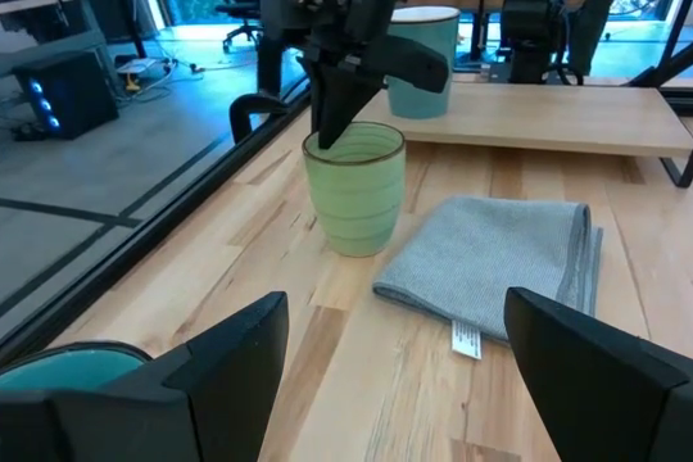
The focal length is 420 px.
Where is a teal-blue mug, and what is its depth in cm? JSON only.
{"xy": [50, 365], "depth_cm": 20.3}
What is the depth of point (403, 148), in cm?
33.7
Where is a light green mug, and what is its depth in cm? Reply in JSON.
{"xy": [354, 190], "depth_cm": 32.6}
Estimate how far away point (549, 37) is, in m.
0.576
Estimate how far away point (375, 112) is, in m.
0.567
